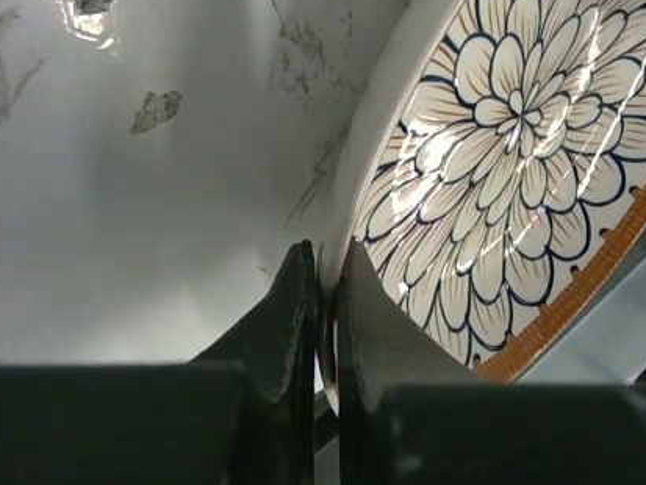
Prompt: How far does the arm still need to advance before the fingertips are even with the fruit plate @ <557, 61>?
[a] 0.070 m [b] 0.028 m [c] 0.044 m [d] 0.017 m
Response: a

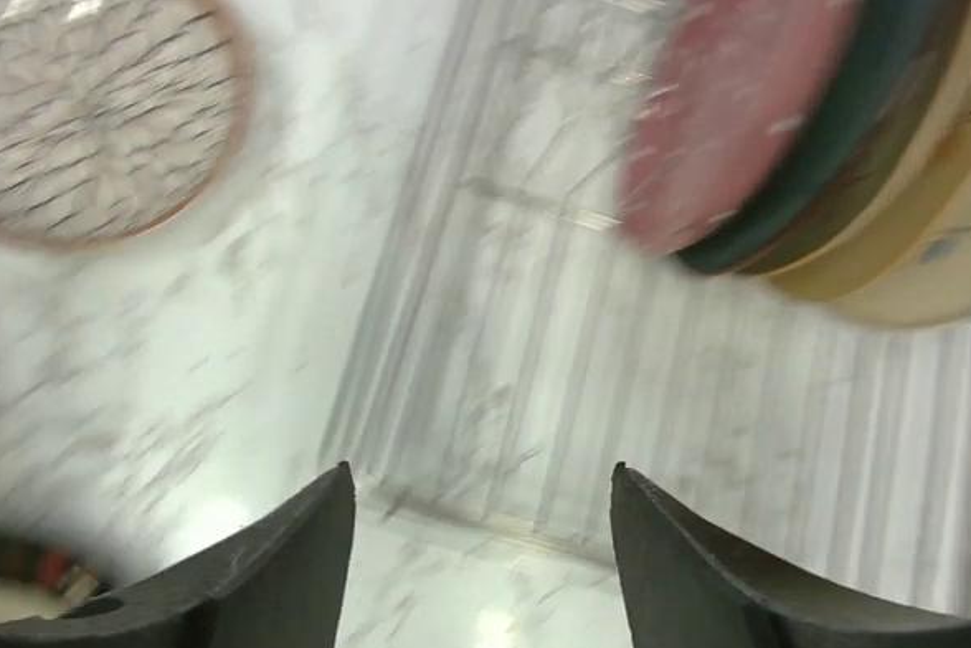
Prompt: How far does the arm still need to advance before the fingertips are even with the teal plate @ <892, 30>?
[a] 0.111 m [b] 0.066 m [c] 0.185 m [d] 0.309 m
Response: c

